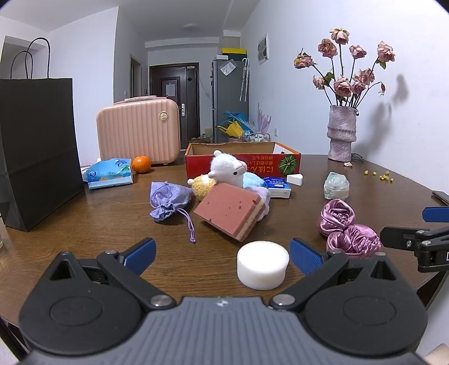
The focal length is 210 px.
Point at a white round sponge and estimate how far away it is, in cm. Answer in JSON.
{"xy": [262, 261], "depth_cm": 21.5}
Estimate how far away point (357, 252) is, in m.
0.227
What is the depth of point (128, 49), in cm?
271.3
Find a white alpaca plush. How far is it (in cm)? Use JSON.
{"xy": [226, 169], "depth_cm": 34.6}
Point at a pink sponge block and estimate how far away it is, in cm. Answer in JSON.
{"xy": [231, 208], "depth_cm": 30.9}
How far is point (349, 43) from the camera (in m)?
0.790
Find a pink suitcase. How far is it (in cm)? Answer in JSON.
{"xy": [139, 126], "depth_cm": 65.7}
